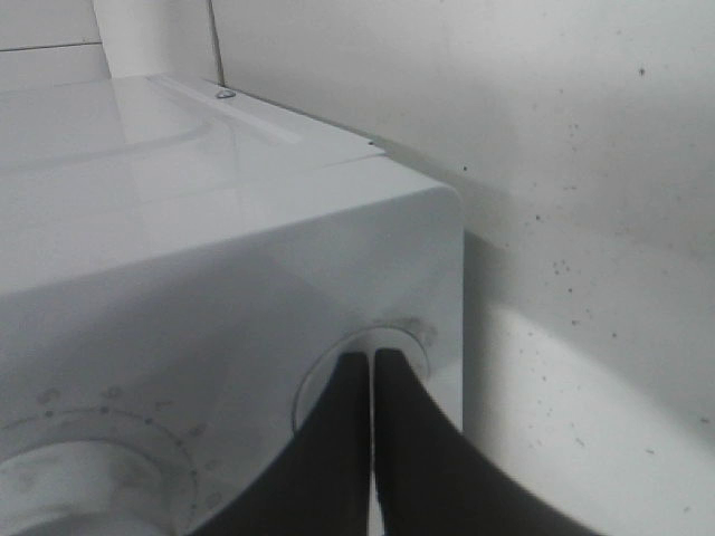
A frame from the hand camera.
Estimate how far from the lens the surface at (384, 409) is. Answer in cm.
~9.1 cm
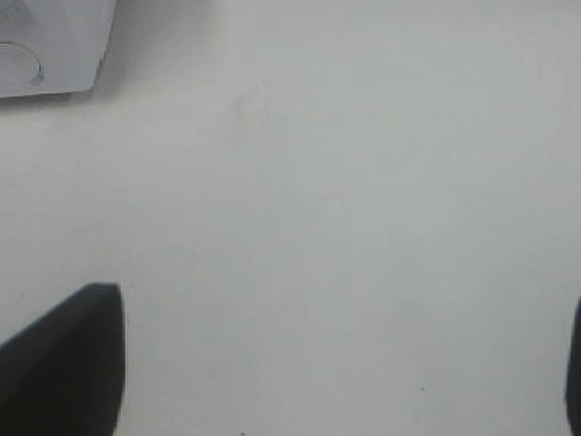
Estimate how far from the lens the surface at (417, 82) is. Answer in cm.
~52.4 cm
